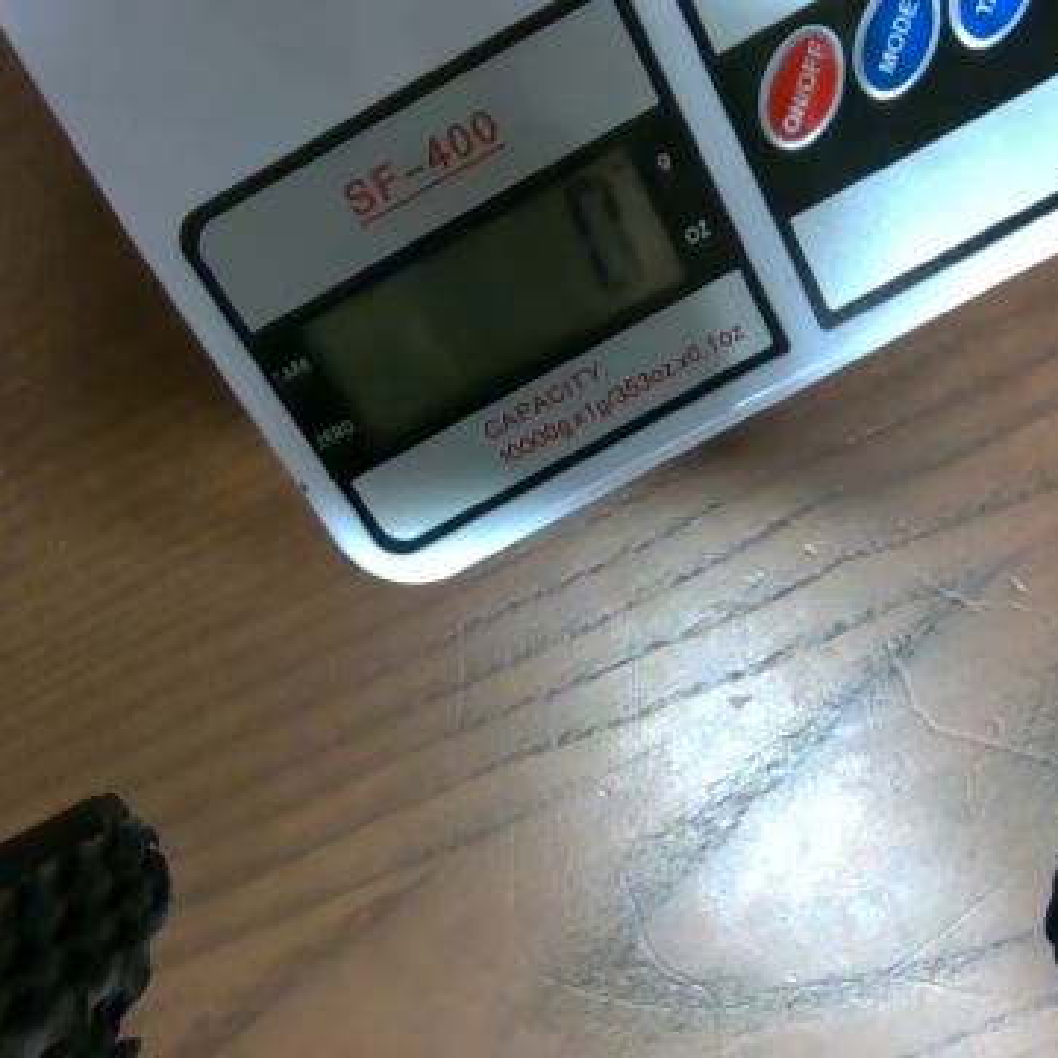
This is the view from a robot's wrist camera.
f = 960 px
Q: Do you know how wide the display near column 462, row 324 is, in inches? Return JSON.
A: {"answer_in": 0.8}
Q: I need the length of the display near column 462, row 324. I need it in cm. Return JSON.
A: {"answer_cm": 5.1}
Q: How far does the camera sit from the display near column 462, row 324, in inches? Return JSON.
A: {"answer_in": 5.3}
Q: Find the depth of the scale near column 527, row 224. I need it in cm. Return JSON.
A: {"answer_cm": 13.2}
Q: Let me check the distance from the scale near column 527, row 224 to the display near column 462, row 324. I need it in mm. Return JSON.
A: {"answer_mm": 17}
